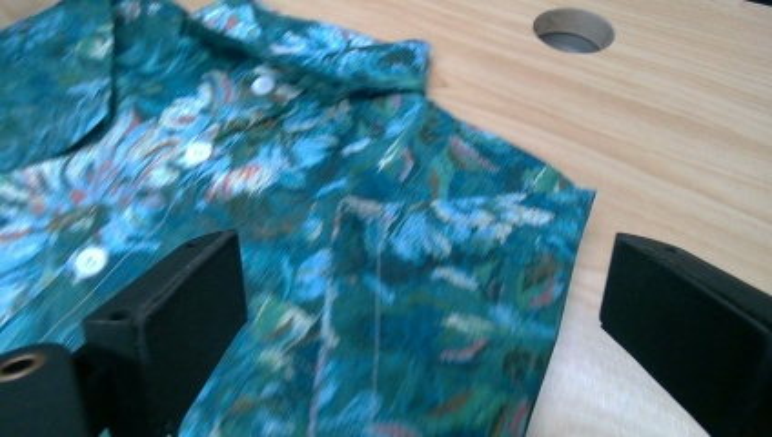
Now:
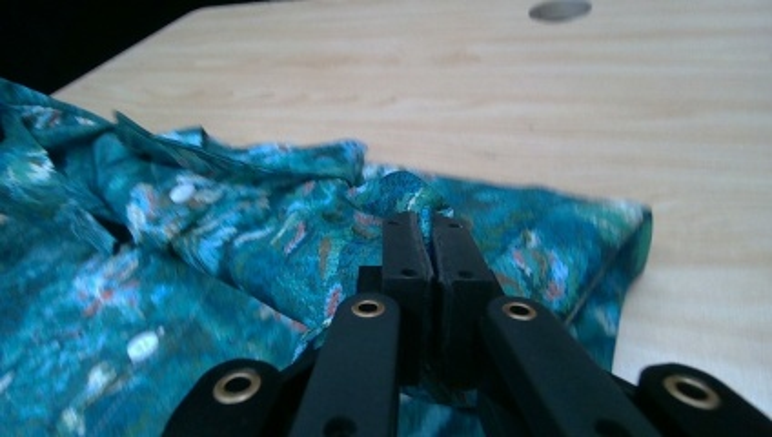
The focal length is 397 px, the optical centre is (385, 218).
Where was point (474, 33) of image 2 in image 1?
[455, 34]
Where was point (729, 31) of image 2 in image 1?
[761, 148]
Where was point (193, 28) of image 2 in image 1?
out of view
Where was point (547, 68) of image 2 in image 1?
[521, 132]
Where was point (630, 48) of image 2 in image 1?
[635, 133]
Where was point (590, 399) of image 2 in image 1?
on the gripper
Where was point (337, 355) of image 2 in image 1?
on the gripper
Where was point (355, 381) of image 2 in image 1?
on the gripper
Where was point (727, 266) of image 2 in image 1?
out of view
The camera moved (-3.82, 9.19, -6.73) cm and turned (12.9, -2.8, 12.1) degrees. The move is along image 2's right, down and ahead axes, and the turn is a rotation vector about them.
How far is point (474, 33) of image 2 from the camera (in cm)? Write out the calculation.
In image 1: (455, 34)
Lens distortion: small
Corrected for the turn = (455, 34) rotated by (-12.9, 2.8, -12.1) degrees = (440, 121)
Shift in y = 121 - 33 = 88 px
Pixels from centre = 121 - 218 = -97 px
Depth = (focal length · move down - pixels from centre · move ahead) / shift = (397 · 9.19 - (-97) · (-6.73)) / 88 = (3648.43 - 652.81) / 88 = 2995.62 / 88 = 34.0 cm
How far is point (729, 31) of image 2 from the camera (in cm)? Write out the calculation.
In image 1: (761, 148)
Lens distortion: small
Corrected for the turn = (761, 148) rotated by (-12.9, 2.8, -12.1) degrees = (770, 156)
Shift in y = 156 - 31 = 125 px
Pixels from centre = 156 - 218 = -62 px
Depth = (focal length · move down - pixels from centre · move ahead) / shift = (397 · 9.19 - (-62) · (-6.73)) / 125 = (3648.43 - 417.26) / 125 = 3231.17 / 125 = 25.8 cm
